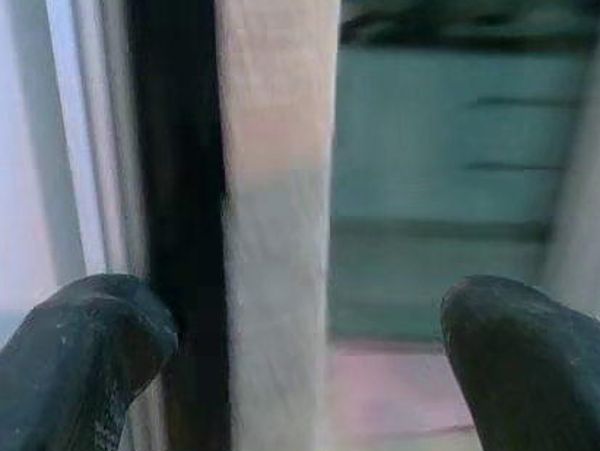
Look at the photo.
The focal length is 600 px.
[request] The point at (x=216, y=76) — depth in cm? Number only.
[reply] 9.0
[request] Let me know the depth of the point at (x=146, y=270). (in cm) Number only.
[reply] 9.8
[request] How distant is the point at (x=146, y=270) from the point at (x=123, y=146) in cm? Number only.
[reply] 2.2
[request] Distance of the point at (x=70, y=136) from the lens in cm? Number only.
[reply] 8.9
